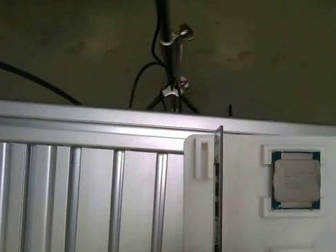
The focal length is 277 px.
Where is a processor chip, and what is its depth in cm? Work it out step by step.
Location: (295, 179)
Edge pixels: (295, 151), (295, 209)
Apparent size = 209 - 151 = 58 px
True size ≈ 5.2 cm
Depth = focal length * true size / apparent size = 277 * 5.2 / 58 = 24.8 cm
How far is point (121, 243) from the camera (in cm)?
25.6
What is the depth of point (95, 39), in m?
1.102
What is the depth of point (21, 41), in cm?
108.1
